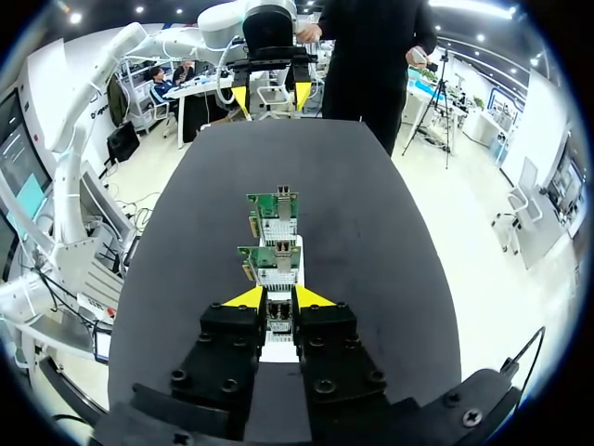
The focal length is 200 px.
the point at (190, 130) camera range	2.16 metres
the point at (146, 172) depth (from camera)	1.96 metres
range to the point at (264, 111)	2.40 metres
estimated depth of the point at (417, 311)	0.26 metres
